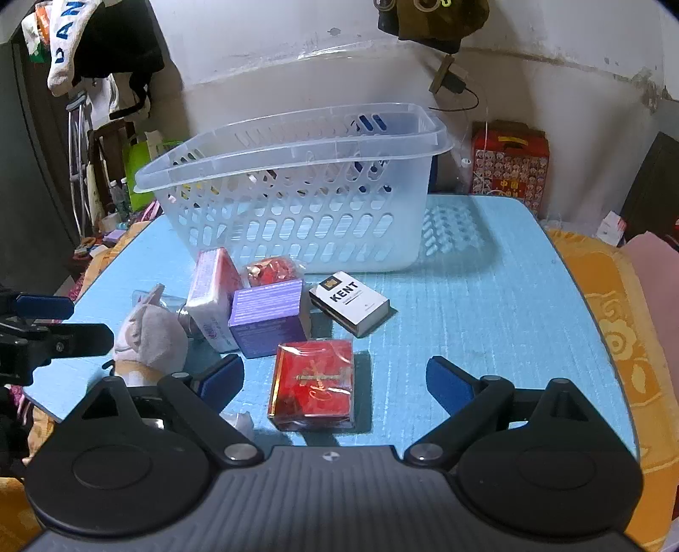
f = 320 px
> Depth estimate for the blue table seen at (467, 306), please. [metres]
0.244 m
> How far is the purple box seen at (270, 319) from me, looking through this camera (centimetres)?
20.6 cm
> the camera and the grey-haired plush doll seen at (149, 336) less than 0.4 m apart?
yes
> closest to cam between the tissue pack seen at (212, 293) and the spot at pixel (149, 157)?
the tissue pack seen at (212, 293)
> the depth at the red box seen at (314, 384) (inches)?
7.1 in
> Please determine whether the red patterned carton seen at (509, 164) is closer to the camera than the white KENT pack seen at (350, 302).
no
